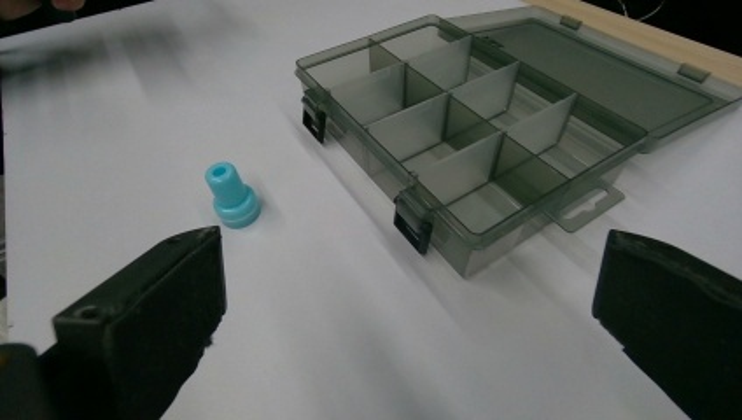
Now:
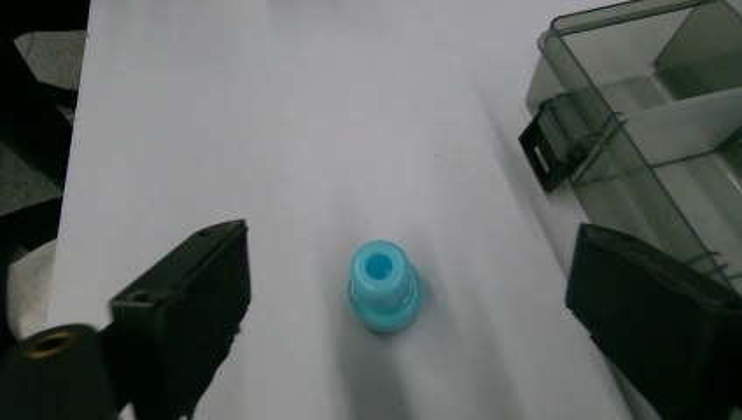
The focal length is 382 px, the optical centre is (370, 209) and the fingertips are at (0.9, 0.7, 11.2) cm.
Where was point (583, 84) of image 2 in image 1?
[315, 85]
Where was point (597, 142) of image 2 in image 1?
[325, 107]
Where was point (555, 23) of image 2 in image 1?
[298, 63]
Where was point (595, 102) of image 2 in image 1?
[318, 88]
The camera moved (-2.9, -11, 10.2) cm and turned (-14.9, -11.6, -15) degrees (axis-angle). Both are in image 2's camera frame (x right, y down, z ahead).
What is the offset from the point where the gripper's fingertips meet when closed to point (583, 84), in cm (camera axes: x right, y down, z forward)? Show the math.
In image 1: (315, 85)
Lens distortion: small
With the camera's turn undone = (315, 85) rotated by (14.9, 11.6, 15) degrees = (443, -38)
Shift in x = 443 − 583 = -140 px
Pixels from centre = 443 − 370 = 73 px
Depth = (focal length × move right − pixels from centre × move ahead) ÷ shift = (382 × (-2.9) − 73 × 10.2) ÷ (-140) = (-1107.8 − 744.6) ÷ (-140) = -1852.4 ÷ (-140) = 13.2 cm
Right of the camera = (x − centre x) × depth ÷ focal length = (583 − 370) × 13.2 ÷ 382 = 7.4 cm
Down from the camera = (y − centre y) × depth ÷ focal length = (84 − 209) × 13.2 ÷ 382 = -4.3 cm
From the fingertips = (right, down, depth) − fingertips = (7.4, -4.3, 13.2) − (0.9, 0.7, 11.2) = (6.5, -5.0, 2.0) cm
Between the fingers? no
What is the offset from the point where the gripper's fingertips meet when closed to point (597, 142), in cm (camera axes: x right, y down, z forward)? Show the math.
In image 1: (325, 107)
Lens distortion: small
With the camera's turn undone = (325, 107) rotated by (14.9, 11.6, 15) degrees = (447, -9)
Shift in y = -9 − 142 = -151 px
Pixels from centre = -9 − 209 = -218 px
Depth = (focal length × move down − pixels from centre × move ahead) ÷ shift = (382 × (-11) − (-218) × 10.2) ÷ (-151) = (-4202 − (-2223.6)) ÷ (-151) = -1978.4 ÷ (-151) = 13.1 cm
Right of the camera = (x − centre x) × depth ÷ focal length = (597 − 370) × 13.1 ÷ 382 = 7.8 cm
Down from the camera = (y − centre y) × depth ÷ focal length = (142 − 209) × 13.1 ÷ 382 = -2.3 cm
From the fingertips = (right, down, depth) − fingertips = (7.8, -2.3, 13.1) − (0.9, 0.7, 11.2) = (6.9, -3.0, 1.9) cm
Between the fingers? no
